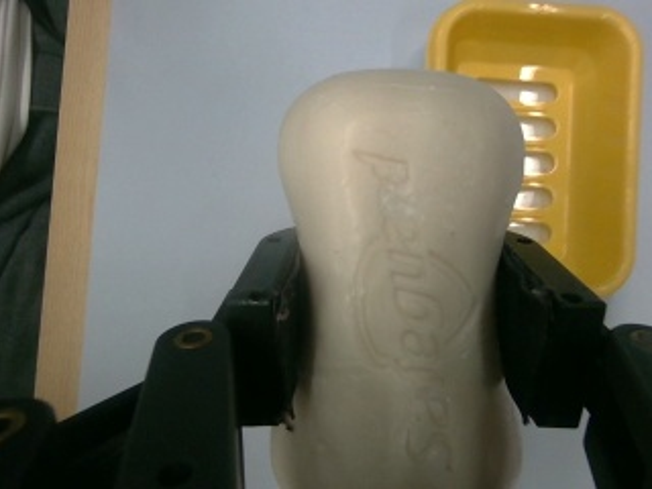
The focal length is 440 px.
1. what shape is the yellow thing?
It's a shallow rectangle with rounded corners and slots in the bottom.
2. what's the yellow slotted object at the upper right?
a soap dish
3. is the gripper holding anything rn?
yes, a cream bar of soap
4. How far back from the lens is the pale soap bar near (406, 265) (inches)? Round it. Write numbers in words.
three inches
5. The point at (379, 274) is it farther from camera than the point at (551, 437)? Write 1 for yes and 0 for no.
0
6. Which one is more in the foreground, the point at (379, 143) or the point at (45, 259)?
the point at (379, 143)
